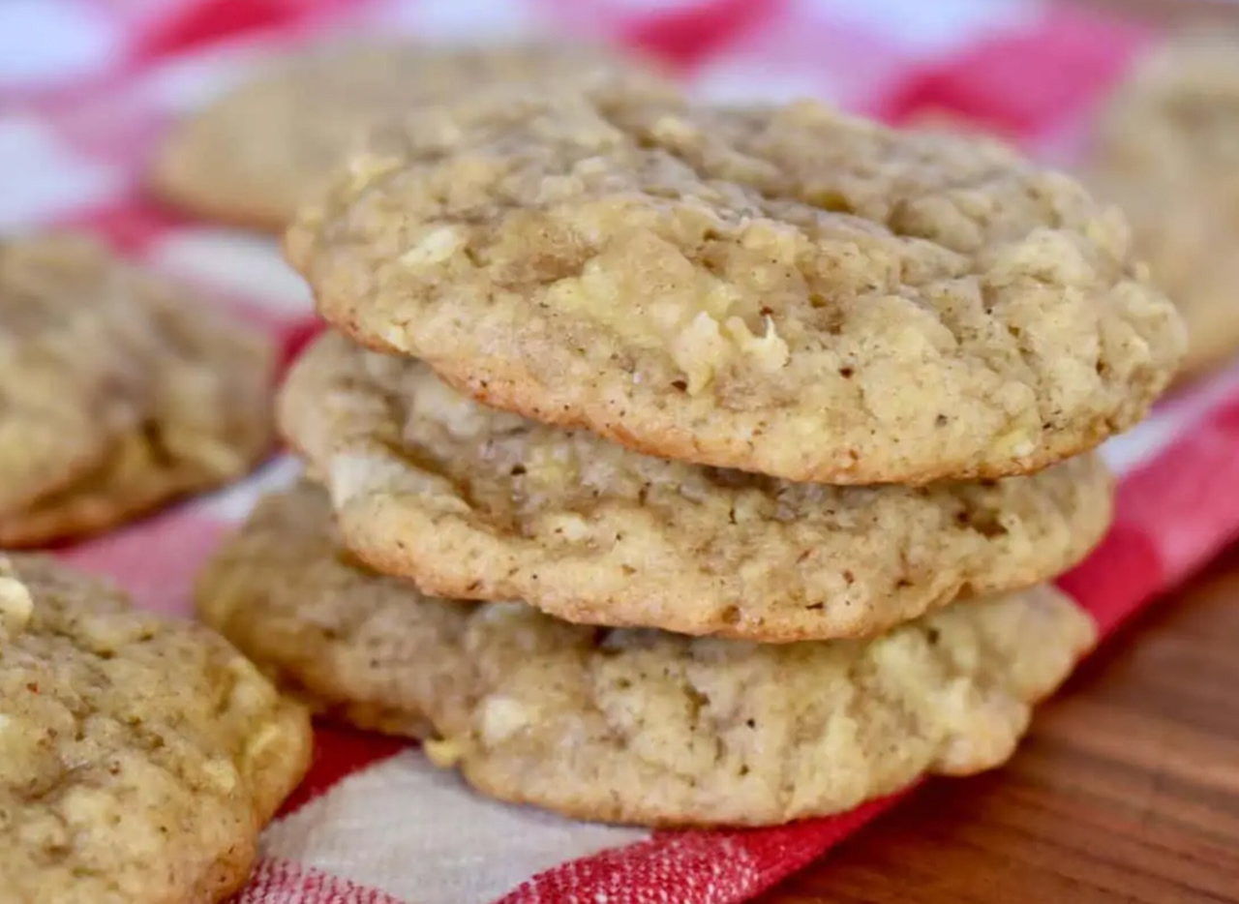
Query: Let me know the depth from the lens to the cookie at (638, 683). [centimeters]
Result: 19.6 centimeters.
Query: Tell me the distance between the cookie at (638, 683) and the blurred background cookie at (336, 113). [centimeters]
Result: Best guess: 15.3 centimeters.
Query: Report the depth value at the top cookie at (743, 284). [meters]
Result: 0.188 meters from the camera.
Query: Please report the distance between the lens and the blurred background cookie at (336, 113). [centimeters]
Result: Somewhere near 33.0 centimeters.
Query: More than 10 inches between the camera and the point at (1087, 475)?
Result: No.
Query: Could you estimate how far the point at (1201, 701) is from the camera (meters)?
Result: The point at (1201, 701) sits about 0.222 meters away.
